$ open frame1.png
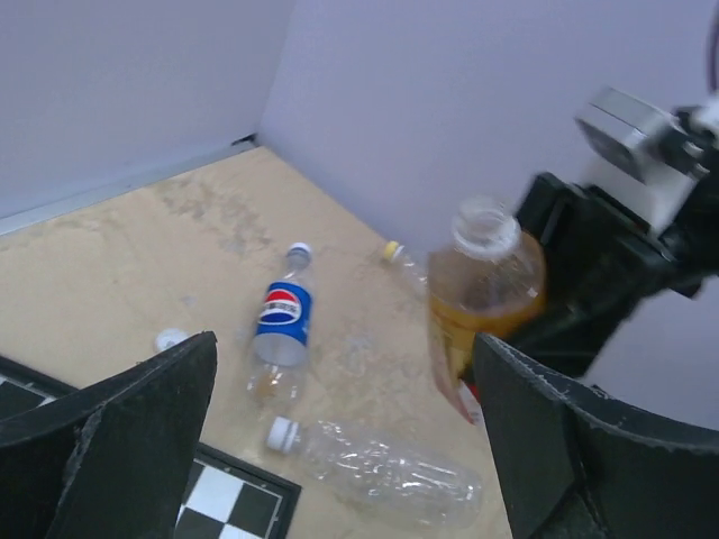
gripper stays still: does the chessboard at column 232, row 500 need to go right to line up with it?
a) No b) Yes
b
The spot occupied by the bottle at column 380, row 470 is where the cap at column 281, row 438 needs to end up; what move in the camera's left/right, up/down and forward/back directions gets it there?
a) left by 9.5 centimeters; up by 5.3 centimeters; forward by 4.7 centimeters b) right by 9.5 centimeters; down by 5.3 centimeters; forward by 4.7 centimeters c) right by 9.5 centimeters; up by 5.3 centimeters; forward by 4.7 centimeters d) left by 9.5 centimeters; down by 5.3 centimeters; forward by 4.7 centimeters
b
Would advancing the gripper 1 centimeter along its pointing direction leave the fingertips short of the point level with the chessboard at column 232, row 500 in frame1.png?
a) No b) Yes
b
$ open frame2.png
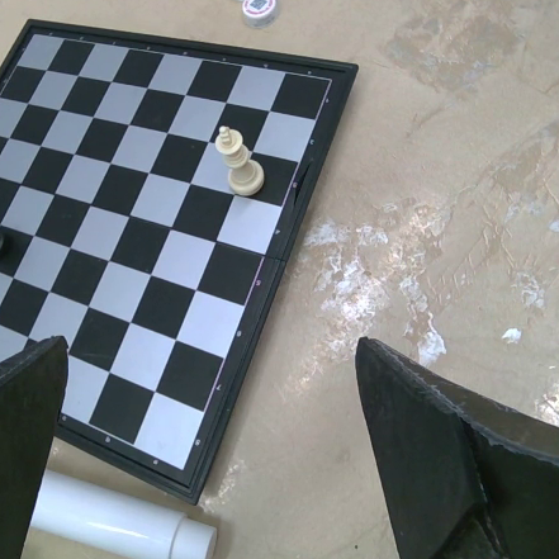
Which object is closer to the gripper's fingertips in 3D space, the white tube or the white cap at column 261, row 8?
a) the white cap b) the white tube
b
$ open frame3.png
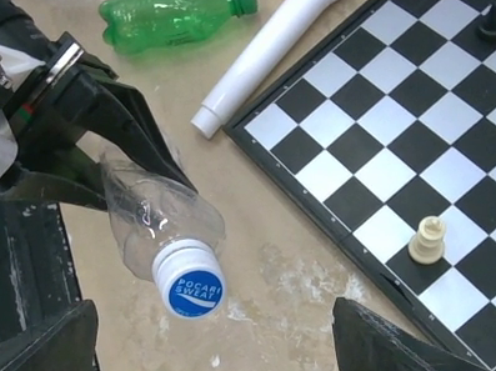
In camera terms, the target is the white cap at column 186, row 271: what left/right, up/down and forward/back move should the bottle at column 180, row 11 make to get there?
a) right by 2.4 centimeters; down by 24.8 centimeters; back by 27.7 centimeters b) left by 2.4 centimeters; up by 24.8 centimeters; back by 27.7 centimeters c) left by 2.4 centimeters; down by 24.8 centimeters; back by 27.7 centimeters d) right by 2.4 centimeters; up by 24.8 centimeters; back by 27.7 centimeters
a
